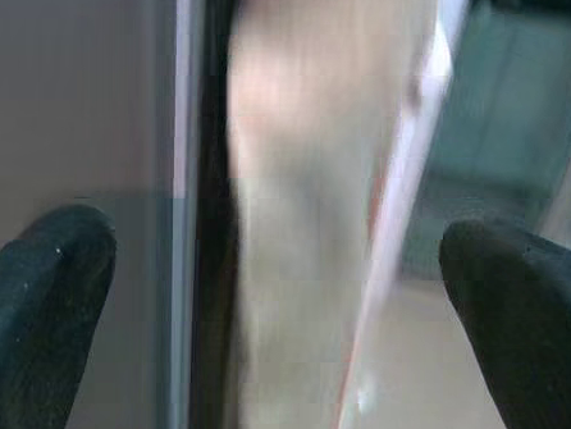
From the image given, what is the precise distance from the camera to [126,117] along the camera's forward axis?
0.118 meters

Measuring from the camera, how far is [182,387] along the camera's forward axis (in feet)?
0.515

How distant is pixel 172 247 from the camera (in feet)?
0.438

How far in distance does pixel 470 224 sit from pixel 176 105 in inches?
2.62

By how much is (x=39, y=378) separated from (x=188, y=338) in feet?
0.273

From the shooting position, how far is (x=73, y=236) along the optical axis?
0.079 meters

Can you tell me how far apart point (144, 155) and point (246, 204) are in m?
0.037

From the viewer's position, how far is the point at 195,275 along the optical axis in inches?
5.53

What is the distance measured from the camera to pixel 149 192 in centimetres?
12.7

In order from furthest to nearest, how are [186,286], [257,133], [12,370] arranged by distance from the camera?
[186,286] → [257,133] → [12,370]

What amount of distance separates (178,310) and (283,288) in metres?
0.037

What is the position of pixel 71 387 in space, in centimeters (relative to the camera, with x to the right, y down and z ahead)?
(-3.5, 2.8, 8.3)

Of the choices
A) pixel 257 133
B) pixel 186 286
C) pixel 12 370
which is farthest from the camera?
pixel 186 286

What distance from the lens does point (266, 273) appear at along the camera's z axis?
0.114 m

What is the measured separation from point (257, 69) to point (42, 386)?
6.4 centimetres

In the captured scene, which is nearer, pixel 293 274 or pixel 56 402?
pixel 56 402

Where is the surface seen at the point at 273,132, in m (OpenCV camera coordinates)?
(-0.003, -0.016, 0.104)

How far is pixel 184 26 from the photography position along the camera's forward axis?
0.107 metres

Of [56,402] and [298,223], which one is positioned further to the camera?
[298,223]

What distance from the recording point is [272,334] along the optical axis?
12.8 cm

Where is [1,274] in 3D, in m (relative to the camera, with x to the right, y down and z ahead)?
(-0.038, 0.008, 0.067)

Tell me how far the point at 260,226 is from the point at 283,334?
0.119ft
